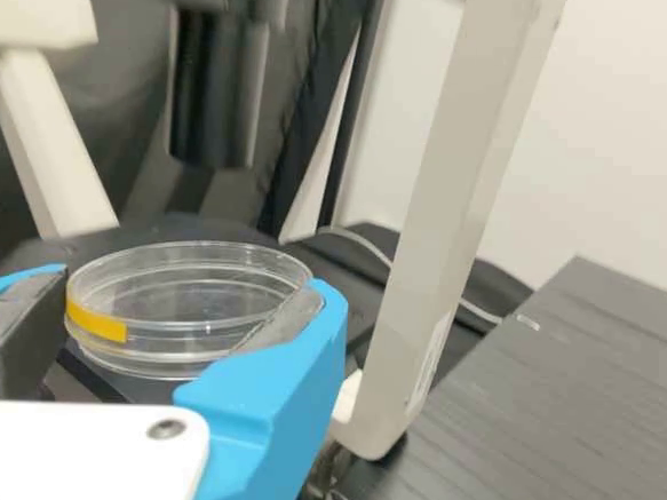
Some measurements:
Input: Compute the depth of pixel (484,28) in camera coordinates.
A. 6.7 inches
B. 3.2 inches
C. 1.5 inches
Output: A
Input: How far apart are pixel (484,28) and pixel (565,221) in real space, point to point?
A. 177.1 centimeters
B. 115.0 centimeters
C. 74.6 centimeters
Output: C
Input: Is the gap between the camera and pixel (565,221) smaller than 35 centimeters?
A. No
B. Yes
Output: A
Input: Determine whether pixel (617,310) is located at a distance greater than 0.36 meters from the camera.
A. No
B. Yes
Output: B
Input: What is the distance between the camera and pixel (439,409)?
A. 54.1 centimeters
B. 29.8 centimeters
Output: B
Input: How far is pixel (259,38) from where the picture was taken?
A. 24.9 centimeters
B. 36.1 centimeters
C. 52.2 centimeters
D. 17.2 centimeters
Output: A
